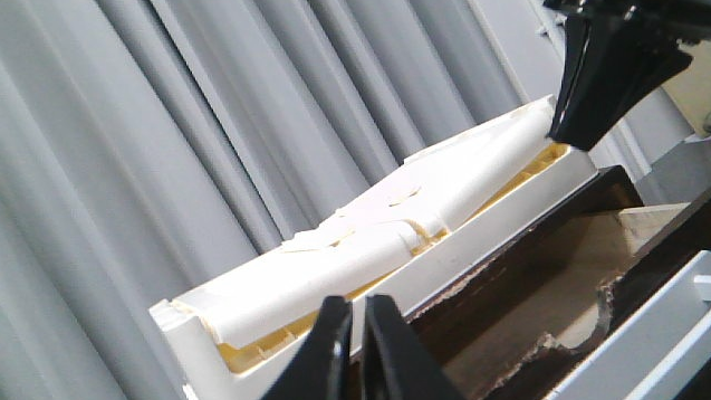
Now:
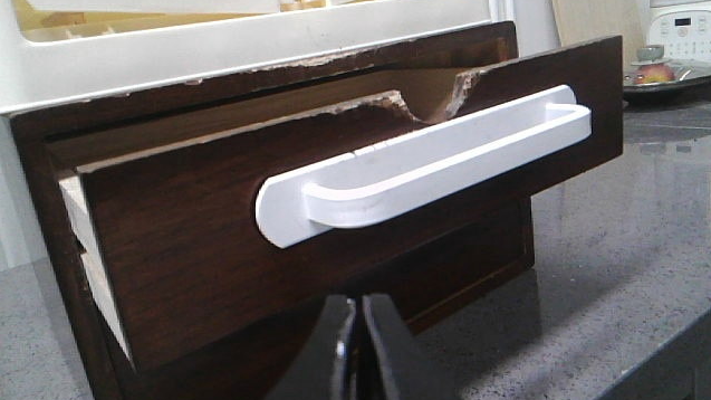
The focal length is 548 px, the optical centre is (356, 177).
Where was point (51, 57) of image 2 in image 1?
[256, 382]
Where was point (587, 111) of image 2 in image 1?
out of view
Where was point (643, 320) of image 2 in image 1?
out of view
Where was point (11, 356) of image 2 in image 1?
out of view
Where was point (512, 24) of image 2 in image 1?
[621, 167]
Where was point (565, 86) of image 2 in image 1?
[703, 252]
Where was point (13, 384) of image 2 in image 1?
out of view
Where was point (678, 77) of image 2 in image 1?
out of view
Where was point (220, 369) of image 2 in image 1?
out of view
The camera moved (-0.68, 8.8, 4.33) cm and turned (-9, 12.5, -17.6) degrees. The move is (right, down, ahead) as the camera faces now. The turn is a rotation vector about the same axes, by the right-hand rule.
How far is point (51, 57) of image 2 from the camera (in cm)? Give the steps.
Match in image 1: (256, 382)
Lens distortion: small
With the camera's turn undone = (256, 382) rotated by (9, -12.5, 17.6) degrees = (86, 242)
Parallax in y = 242 - 57 = 185 px
Pixels from centre = 242 - 177 = 65 px
Depth = (focal length * move down - pixels from centre * move ahead) / parallax = (548 * 8.8 - 65 * 4.33) / 185 = (4822.4 - 281.45) / 185 = 4540.95 / 185 = 24.5 cm
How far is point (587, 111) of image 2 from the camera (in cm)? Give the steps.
Match in image 1: out of view, so can't triangulate
Estimated depth ≈ 28.1 cm
